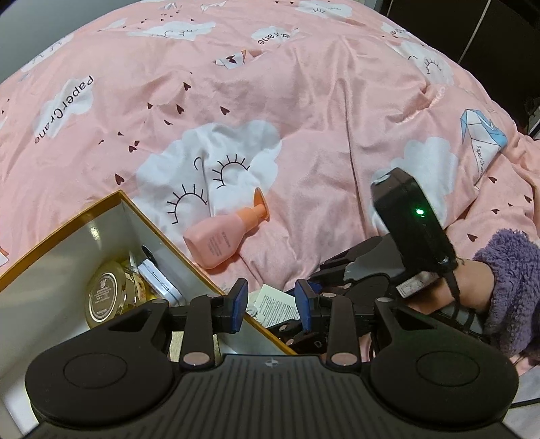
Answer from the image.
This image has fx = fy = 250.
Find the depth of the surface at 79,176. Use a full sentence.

In camera coordinates, the surface at 79,176 has a depth of 24.3 cm.

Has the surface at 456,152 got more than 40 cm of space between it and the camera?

No.

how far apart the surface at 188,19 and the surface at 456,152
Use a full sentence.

The distance separating the surface at 188,19 and the surface at 456,152 is roughly 75.0 cm.

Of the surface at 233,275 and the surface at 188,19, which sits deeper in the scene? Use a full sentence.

Checking the surface at 233,275 against the surface at 188,19, the farther from the camera turns out to be the surface at 188,19.

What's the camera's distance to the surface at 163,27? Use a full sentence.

The surface at 163,27 lies at roughly 48.0 cm from the camera.

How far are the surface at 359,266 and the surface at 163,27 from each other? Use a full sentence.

The direct distance between the surface at 359,266 and the surface at 163,27 works out to 73.5 cm.

